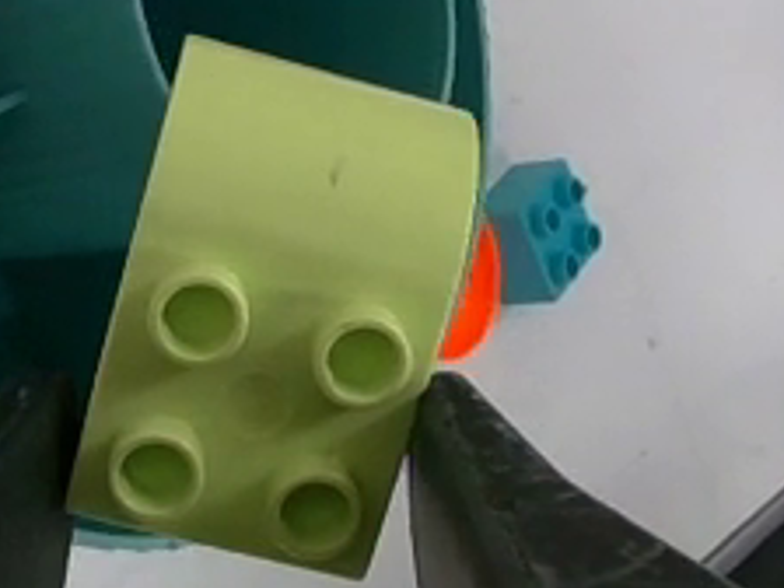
Q1. Suppose the yellow-green brick at (257,337) moved straight down the image without any sideways drift. Would it end up in the right half of the frame?
A1. No

Q2. If this photo were placed immediately to the left of another photo, would the yellow-green brick at (257,337) be closer to the join than to this photo's outer edge?
A2. No

